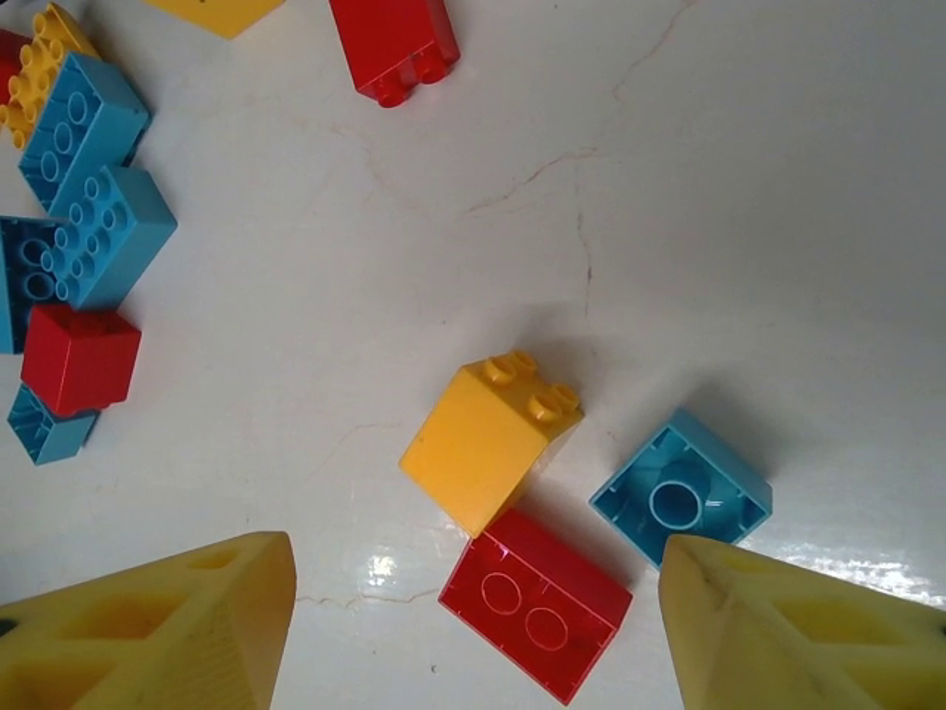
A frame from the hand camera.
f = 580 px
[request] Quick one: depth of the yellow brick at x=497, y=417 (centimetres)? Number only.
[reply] 15.5
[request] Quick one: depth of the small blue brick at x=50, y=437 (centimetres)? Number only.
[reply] 27.6
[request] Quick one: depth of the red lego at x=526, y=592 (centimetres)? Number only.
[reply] 16.9
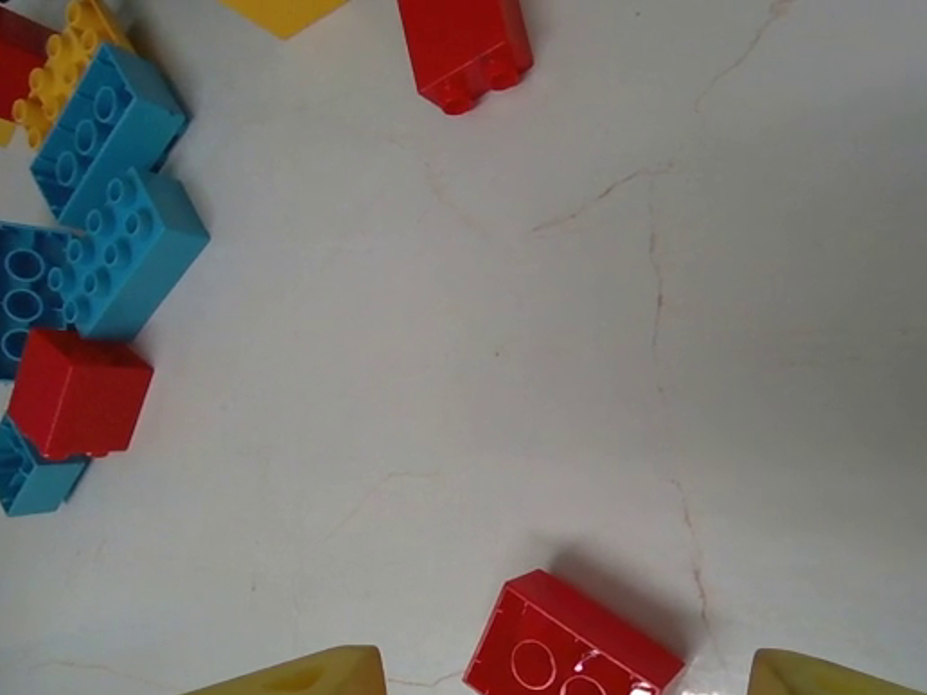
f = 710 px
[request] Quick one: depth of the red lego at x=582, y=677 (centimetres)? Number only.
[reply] 17.5
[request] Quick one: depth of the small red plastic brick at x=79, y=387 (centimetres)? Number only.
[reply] 26.1
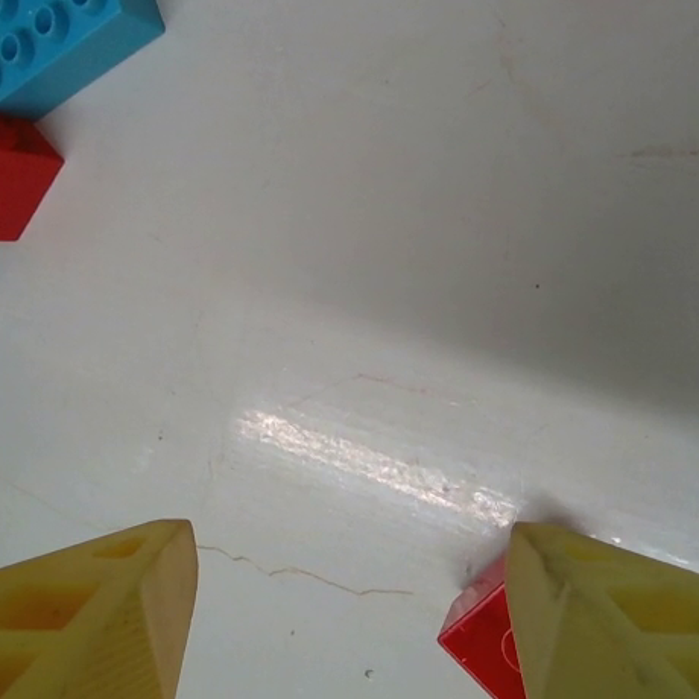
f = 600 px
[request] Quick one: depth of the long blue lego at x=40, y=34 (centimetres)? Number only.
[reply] 17.3
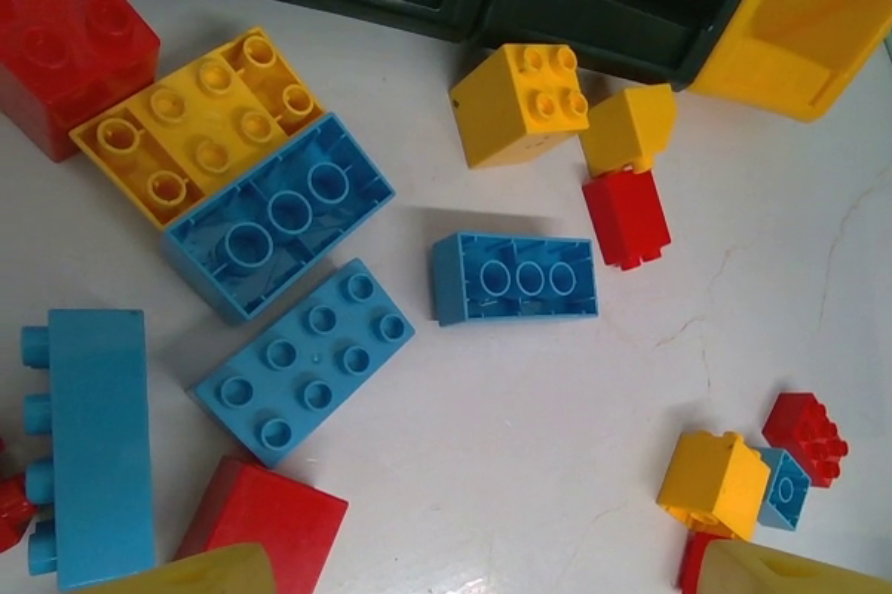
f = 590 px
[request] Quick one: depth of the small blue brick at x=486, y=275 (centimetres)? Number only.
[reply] 21.7
